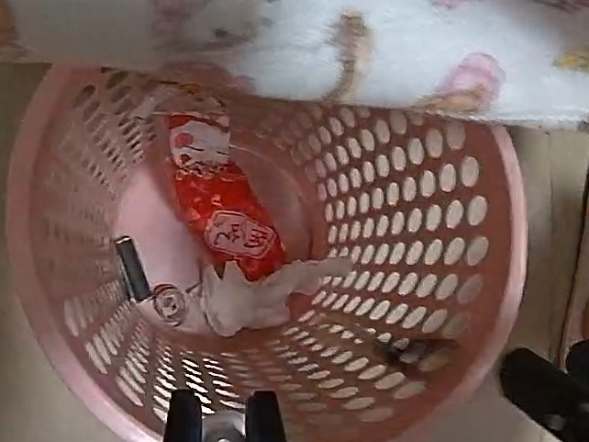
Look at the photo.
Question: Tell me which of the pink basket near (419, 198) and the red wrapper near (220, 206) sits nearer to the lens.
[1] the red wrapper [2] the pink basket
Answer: [2]

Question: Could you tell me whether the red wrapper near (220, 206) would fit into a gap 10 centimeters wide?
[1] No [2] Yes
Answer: [2]

